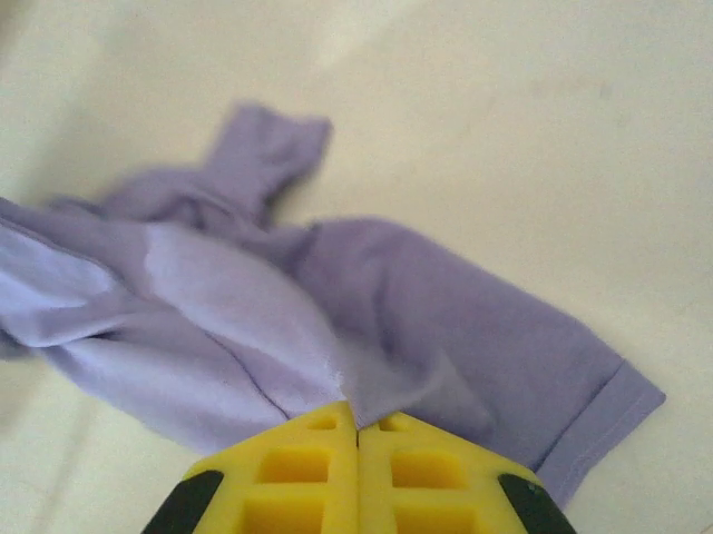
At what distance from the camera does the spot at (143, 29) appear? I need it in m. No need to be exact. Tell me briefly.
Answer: The z-distance from the camera to the spot at (143, 29) is 0.47 m.
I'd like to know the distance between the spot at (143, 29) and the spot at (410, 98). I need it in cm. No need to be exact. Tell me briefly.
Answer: The distance of the spot at (143, 29) from the spot at (410, 98) is about 33 cm.
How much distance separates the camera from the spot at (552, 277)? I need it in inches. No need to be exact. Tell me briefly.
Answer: The spot at (552, 277) is at a depth of 10 in.
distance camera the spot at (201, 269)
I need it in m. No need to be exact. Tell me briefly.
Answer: From the lens, the spot at (201, 269) is about 0.27 m away.
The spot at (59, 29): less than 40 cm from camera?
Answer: No.
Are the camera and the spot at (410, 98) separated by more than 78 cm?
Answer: No.
